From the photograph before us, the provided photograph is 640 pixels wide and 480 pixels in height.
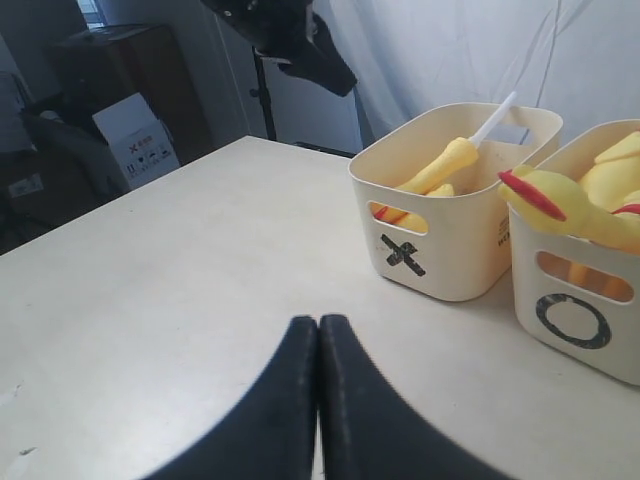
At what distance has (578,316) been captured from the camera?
0.429 m

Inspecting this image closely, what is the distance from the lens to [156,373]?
1.806ft

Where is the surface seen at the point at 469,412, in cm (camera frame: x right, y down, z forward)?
(13.3, 17.1, 43.8)

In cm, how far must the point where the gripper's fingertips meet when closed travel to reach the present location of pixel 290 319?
47.6

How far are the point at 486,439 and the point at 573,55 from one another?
1.889 ft

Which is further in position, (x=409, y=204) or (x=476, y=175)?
(x=476, y=175)

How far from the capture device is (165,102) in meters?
1.992

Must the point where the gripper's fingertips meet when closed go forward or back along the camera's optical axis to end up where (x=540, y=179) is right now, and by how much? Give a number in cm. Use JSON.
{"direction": "forward", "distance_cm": 18.6}

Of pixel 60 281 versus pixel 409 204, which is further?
pixel 60 281

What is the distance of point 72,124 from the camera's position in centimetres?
181.7

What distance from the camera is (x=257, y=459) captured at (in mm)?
63

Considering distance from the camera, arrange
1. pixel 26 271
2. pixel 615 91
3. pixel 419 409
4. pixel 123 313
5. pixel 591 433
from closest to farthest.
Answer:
pixel 591 433
pixel 419 409
pixel 123 313
pixel 615 91
pixel 26 271

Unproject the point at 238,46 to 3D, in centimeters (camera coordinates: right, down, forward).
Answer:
(-28.2, -60.8, 174.7)

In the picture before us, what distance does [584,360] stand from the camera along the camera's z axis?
0.453 m

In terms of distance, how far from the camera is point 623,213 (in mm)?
383

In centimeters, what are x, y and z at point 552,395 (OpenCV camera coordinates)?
(20.6, 15.6, 43.7)

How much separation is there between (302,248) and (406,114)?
542mm

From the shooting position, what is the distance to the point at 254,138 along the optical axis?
1163 millimetres

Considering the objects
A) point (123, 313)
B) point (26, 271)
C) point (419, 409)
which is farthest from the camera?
point (26, 271)

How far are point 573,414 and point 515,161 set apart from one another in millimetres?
352

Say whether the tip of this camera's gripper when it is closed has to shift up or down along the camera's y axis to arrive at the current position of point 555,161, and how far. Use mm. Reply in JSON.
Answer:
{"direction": "up", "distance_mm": 91}

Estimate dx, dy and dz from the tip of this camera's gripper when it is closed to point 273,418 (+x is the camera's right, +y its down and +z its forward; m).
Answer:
(-0.006, -0.002, -0.046)

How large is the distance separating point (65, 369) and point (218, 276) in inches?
8.41

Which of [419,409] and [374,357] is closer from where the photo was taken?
[419,409]

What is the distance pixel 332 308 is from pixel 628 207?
323mm

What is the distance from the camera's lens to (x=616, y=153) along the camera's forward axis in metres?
0.499

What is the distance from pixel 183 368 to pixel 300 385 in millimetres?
506
